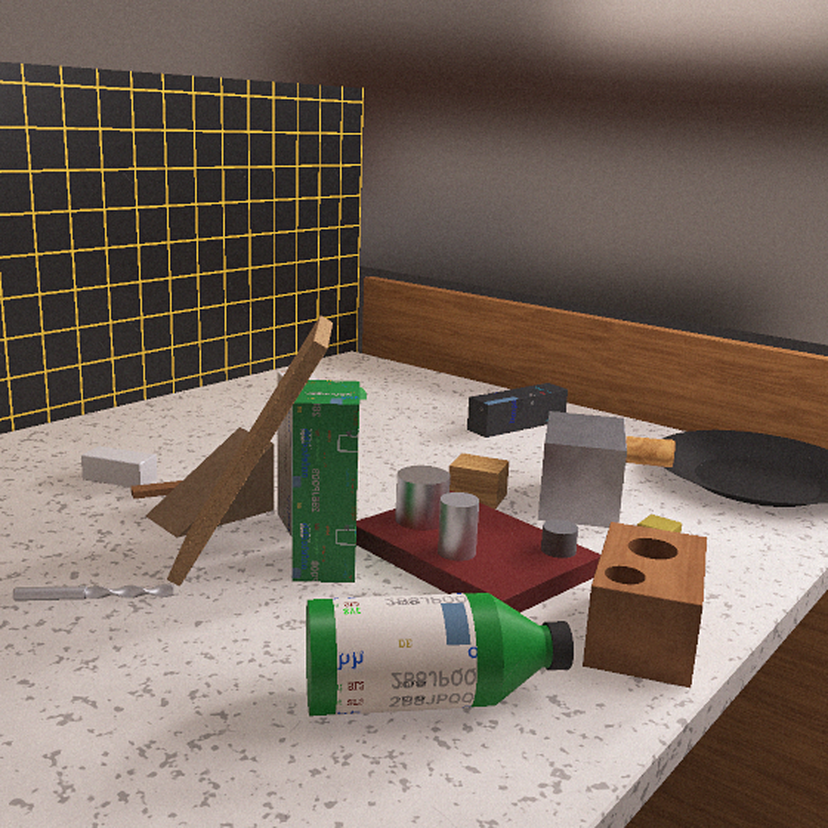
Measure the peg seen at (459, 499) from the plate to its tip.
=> 4.6 cm
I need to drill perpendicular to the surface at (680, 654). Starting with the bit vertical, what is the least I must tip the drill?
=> 90 deg
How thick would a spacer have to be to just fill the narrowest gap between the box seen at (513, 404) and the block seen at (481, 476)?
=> 15.8 cm
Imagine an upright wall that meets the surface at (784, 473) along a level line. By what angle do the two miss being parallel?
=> 89 deg
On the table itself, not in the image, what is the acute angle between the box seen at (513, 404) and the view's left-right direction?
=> 37 deg
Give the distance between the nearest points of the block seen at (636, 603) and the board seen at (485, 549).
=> 2.0 cm
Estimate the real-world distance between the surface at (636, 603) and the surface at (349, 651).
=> 19.6 cm
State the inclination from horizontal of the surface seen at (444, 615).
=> 21 deg
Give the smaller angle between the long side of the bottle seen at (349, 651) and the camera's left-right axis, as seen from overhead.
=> 9 deg
